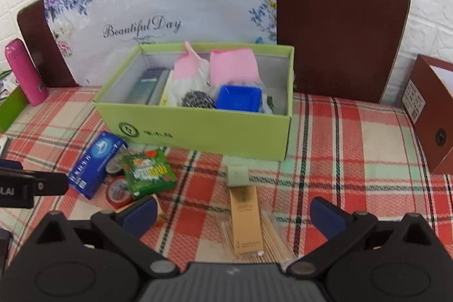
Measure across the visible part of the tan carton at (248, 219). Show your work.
Real span ≈ 3.1 cm
Edge pixels: (231, 221), (260, 218)
Span in pixels = √((260 - 231)² + (221 - 218)²) = 29 px
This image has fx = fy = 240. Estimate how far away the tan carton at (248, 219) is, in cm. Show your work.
Distance from the camera = focal length · real span / span in pixels = 240 · 3.1 / 29 = 25.7 cm
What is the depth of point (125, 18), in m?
0.36
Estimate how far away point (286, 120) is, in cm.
25.5
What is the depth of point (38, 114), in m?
0.45
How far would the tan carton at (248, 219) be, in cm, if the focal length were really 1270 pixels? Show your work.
Distance from the camera = focal length · real span / span in pixels = 1270 · 3.1 / 29 = 135.8 cm
